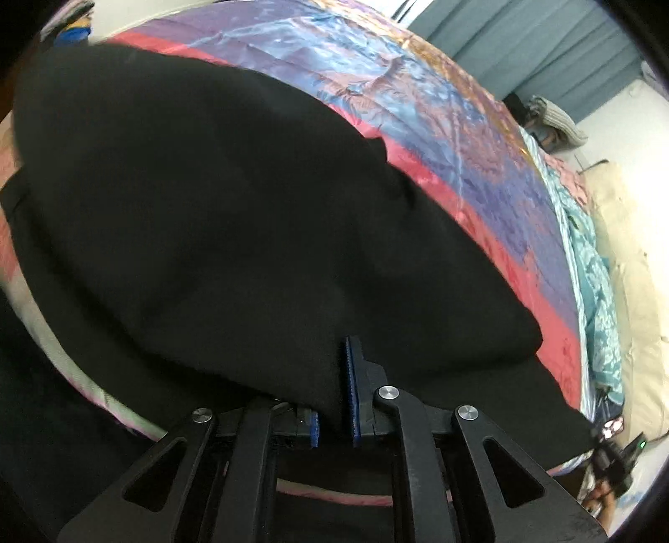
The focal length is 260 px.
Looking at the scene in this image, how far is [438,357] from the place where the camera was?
13.9cm

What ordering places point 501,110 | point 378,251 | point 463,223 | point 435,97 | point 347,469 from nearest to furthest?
point 347,469 < point 378,251 < point 463,223 < point 435,97 < point 501,110

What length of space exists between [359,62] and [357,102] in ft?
0.60

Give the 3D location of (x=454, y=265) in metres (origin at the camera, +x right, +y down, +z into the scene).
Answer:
(0.084, -0.008, 0.160)

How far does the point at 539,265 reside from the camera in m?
0.41

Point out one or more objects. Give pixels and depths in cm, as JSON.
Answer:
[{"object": "bed", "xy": [480, 158], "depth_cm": 42.3}]

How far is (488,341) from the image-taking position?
150 mm

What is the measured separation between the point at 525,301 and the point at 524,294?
0.46 inches

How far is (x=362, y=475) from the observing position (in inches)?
4.36

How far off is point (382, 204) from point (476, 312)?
0.10m

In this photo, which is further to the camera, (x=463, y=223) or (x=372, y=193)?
(x=463, y=223)

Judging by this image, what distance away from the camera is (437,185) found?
0.29 meters

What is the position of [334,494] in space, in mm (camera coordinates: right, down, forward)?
(2, 144, 126)

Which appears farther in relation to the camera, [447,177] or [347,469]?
[447,177]

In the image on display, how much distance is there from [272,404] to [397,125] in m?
0.36

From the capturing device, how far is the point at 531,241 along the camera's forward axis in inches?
16.67

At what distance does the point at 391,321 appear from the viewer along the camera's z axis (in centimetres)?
13.7

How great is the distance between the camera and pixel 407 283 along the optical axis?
0.478 feet
